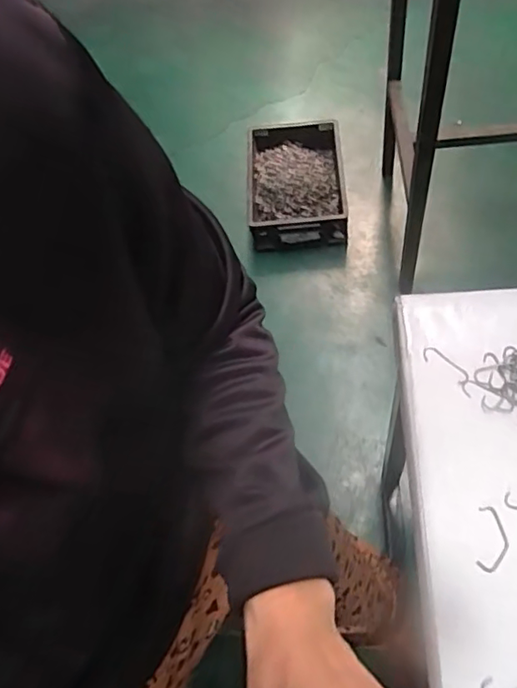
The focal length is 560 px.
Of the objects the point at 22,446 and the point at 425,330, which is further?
the point at 425,330

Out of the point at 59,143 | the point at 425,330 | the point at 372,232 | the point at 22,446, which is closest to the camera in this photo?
the point at 59,143

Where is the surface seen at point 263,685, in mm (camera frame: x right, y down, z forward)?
(5, 147, 277)

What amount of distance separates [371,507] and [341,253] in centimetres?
60.7

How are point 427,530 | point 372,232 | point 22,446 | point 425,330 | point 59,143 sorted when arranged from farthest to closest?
point 372,232
point 425,330
point 427,530
point 22,446
point 59,143

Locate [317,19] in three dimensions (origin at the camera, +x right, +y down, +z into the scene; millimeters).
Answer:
(208, -1151, 1826)

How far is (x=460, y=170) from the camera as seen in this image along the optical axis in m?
1.501

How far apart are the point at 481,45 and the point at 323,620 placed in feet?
5.829

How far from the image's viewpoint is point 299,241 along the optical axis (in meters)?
1.420

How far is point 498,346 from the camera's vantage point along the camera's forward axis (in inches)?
18.56

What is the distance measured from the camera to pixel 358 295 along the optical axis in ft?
4.509

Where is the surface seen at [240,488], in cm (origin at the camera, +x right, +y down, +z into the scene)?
(-0.7, 7.4, 32.4)

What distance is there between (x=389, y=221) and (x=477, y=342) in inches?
39.90

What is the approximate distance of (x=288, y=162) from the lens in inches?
56.09

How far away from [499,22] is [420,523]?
1728 millimetres

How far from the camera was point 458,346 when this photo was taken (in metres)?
0.478

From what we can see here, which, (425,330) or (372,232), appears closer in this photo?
(425,330)

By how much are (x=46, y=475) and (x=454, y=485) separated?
31.5cm

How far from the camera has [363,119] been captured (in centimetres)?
159.4

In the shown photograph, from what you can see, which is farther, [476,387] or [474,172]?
[474,172]

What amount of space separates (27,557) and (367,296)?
1190 millimetres

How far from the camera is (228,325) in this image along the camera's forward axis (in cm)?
36.7

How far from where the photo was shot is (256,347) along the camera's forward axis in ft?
1.225
